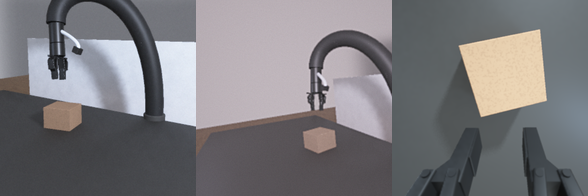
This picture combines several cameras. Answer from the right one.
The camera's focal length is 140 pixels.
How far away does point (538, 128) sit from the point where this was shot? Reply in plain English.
Looks like 31.8 centimeters.
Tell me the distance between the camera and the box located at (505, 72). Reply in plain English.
It's 19.0 centimeters away.
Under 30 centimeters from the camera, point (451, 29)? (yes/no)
yes
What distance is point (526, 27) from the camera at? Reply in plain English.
I'd estimate 24.0 centimeters.
